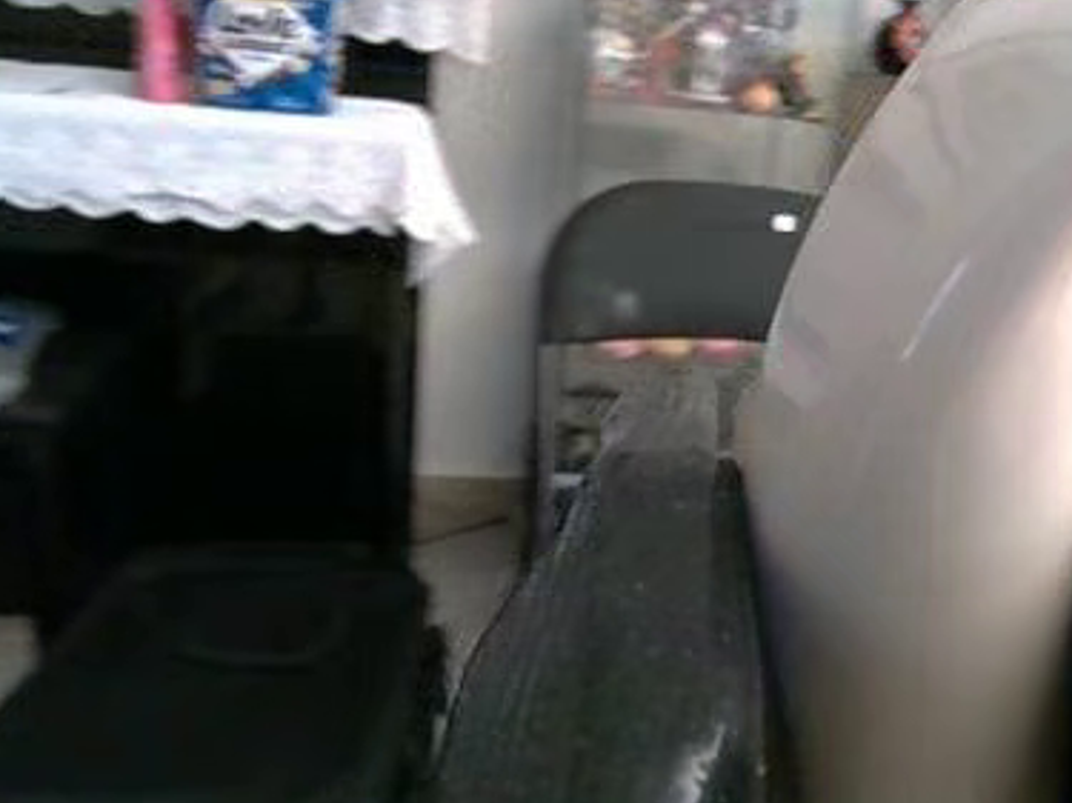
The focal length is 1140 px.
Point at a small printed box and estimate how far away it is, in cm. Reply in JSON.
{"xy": [270, 4], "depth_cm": 116.5}
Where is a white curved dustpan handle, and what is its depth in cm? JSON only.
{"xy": [924, 412], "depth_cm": 6.0}
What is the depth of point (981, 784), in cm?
6.8
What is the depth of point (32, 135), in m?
1.099
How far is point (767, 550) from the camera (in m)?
0.068
